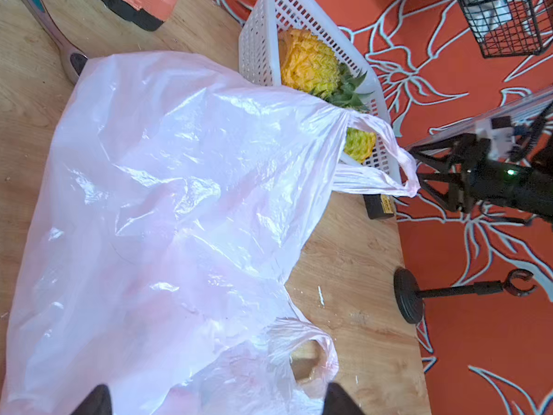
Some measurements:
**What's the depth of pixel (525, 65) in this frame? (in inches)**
30.4 inches

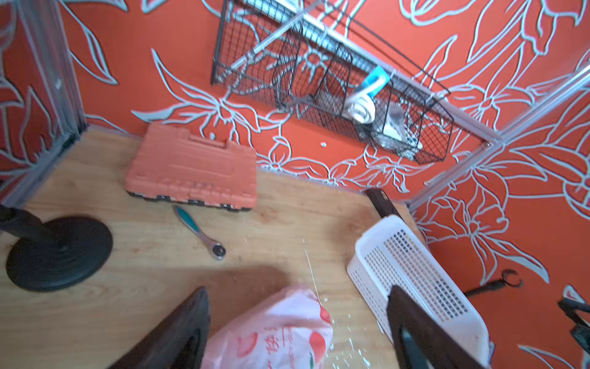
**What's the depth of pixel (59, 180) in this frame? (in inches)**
15.6 inches

